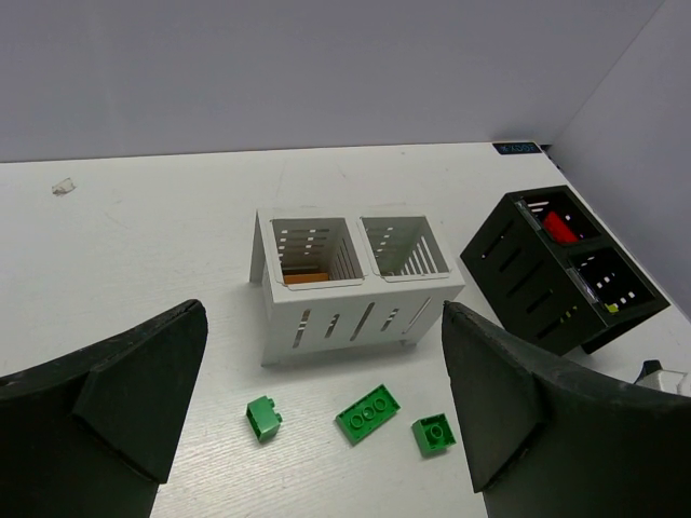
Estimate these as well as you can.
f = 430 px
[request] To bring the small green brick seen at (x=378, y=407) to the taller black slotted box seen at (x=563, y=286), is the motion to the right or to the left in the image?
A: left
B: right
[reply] B: right
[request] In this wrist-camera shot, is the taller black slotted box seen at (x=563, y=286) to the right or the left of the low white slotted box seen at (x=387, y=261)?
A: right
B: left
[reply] A: right
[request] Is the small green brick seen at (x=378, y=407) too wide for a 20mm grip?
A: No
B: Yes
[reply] B: Yes
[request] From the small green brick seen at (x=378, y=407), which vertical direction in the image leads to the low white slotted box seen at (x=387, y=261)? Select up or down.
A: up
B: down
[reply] A: up
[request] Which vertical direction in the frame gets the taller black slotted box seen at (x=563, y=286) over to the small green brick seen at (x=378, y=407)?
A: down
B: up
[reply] A: down
